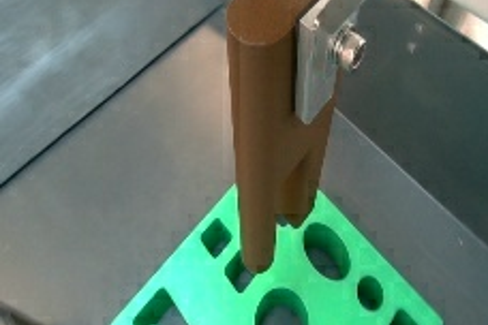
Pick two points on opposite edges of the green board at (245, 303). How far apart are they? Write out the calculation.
Physical size: about 29.0 cm
Edges: (131, 303), (424, 303)
Apparent size = 424 - 131 = 293 px
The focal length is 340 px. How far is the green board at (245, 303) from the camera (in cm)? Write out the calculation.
Distance from the camera = focal length * physical size / apparent size = 340 * 29.0 / 293 = 33.7 cm
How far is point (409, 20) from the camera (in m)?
0.372
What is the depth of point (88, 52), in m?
0.470
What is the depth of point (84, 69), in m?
0.473
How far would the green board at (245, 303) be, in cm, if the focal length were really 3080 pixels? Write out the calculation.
Distance from the camera = focal length * physical size / apparent size = 3080 * 29.0 / 293 = 304.8 cm
